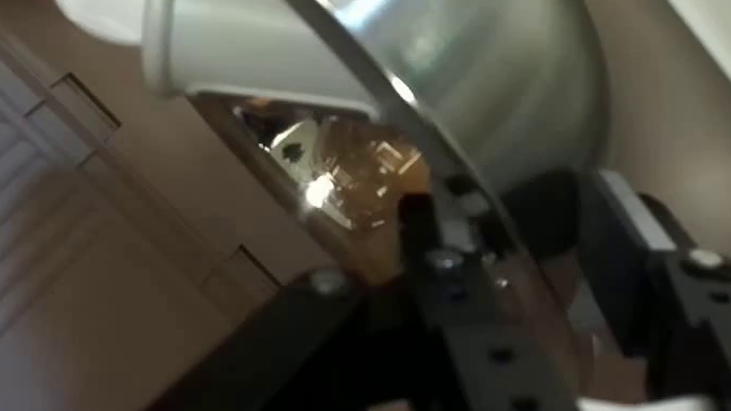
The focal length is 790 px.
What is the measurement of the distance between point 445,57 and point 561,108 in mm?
33

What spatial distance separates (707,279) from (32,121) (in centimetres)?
38.7

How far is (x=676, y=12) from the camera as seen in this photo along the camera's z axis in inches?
7.51

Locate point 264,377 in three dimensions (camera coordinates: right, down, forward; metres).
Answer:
(-0.012, 0.021, 0.100)

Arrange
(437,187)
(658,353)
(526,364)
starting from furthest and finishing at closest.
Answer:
1. (437,187)
2. (658,353)
3. (526,364)

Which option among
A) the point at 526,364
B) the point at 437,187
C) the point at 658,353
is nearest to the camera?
the point at 526,364

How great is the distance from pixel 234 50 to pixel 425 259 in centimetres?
7.7

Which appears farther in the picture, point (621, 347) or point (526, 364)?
point (621, 347)

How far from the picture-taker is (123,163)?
45.1 cm

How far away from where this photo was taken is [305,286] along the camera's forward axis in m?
0.120

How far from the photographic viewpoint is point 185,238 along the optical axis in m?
0.461

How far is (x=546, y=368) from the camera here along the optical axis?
9.7 centimetres

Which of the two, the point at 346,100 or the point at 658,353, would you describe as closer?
the point at 658,353

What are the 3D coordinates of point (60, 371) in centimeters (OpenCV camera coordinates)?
(-15.2, 8.2, 40.6)

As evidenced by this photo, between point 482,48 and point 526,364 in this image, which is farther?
point 482,48

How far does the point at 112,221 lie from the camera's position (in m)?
0.440

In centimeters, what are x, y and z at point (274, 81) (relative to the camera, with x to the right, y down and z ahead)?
(-2.1, -2.9, 18.2)

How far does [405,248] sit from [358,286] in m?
0.022

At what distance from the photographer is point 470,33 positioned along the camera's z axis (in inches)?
6.25

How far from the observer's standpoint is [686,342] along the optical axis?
0.119 m

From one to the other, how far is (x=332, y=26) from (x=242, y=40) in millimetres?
38

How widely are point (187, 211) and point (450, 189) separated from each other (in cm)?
33.1

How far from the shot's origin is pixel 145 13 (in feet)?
0.588
